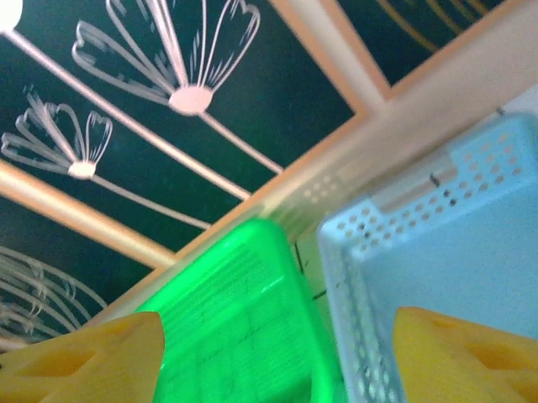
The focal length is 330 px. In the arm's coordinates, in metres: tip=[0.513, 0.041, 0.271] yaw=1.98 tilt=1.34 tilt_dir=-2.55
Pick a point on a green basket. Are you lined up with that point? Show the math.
Green basket: pixel (247, 337)
Spot straight below the gripper: below the image
Offset right in the image: about -0.247 m
Offset up in the image: about 0.156 m
Image right, in the arm's axes = (cos(yaw), sin(yaw)) = (cos(1.98), sin(1.98)) = (-0.398, 0.917)
Image up, in the arm's axes = (-sin(yaw), cos(yaw)) = (-0.917, -0.398)
Move = offset right * image right + offset up * image up = -0.247 * (-0.398, 0.917) + 0.156 * (-0.917, -0.398) = (-0.045, -0.289) m
Target = tip + move = (0.513, 0.041) + (-0.045, -0.289) = (0.468, -0.248) m
Distance to move = sqrt((-0.045)^2 + (-0.289)^2) = 0.292 m
Lined up (within 0.02 m)? 0.292 >= 0.02, so no
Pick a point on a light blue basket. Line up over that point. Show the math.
Light blue basket: pixel (452, 251)
Spot straight below the gripper: below the image
Offset right in the image: about 0.027 m
Offset up in the image: about 0.157 m
Image right, in the arm's axes = (cos(yaw), sin(yaw)) = (cos(1.98), sin(1.98)) = (-0.398, 0.917)
Image up, in the arm's axes = (-sin(yaw), cos(yaw)) = (-0.917, -0.398)
Move = offset right * image right + offset up * image up = 0.027 * (-0.398, 0.917) + 0.157 * (-0.917, -0.398) = (-0.155, -0.038) m
Target = tip + move = (0.513, 0.041) + (-0.155, -0.038) = (0.358, 0.003) m
Distance to move = sqrt((-0.155)^2 + (-0.038)^2) = 0.160 m
Lined up already (within 0.02 m)? 0.160 >= 0.02, so no
